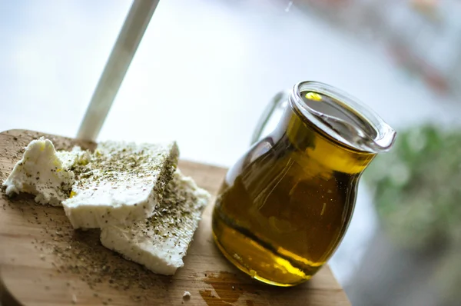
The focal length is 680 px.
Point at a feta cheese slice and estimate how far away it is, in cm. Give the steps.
Location: (121, 184)
Opposite edges: (68, 217), (177, 149)
Size in the image = √((177 − 68)² + (217 − 149)²) = 128 px
Actual size ≈ 6.8 cm
Distance from the camera = focal length × actual size ÷ size in the image = 680 × 6.8 ÷ 128 = 36.1 cm
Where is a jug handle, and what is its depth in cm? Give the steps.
Location: (269, 113)
Opposite edges: (250, 144), (286, 91)
Size in the image = √((286 − 250)² + (144 − 91)²) = 64 px
Actual size ≈ 3.9 cm
Distance from the camera = focal length × actual size ÷ size in the image = 680 × 3.9 ÷ 64 = 41.4 cm
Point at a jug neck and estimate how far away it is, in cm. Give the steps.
Location: (341, 118)
Opposite edges: (292, 90), (391, 146)
Size in the image = √((391 − 292)² + (146 − 90)²) = 114 px
Actual size ≈ 6.3 cm
Distance from the camera = focal length × actual size ÷ size in the image = 680 × 6.3 ÷ 114 = 37.6 cm
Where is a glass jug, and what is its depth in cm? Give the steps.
Location: (298, 184)
Opposite edges: (246, 272), (349, 95)
Size in the image = √((349 − 246)² + (272 − 95)²) = 205 px
Actual size ≈ 10.9 cm
Distance from the camera = focal length × actual size ÷ size in the image = 680 × 10.9 ÷ 205 = 36.2 cm
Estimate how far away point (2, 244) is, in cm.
32.8
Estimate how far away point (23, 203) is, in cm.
35.5
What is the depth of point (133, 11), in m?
0.385
